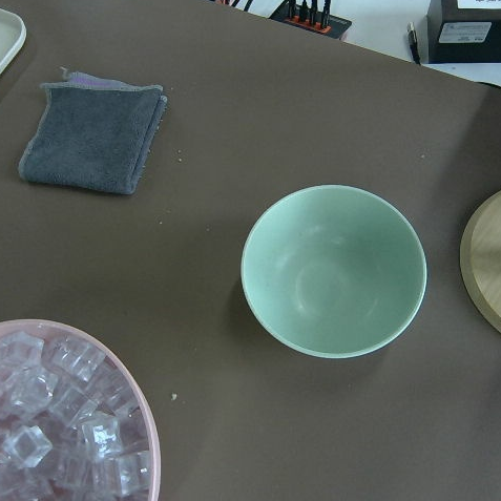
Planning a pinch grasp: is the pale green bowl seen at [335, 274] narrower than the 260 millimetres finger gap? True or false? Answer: true
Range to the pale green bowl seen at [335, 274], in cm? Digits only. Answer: 40.4
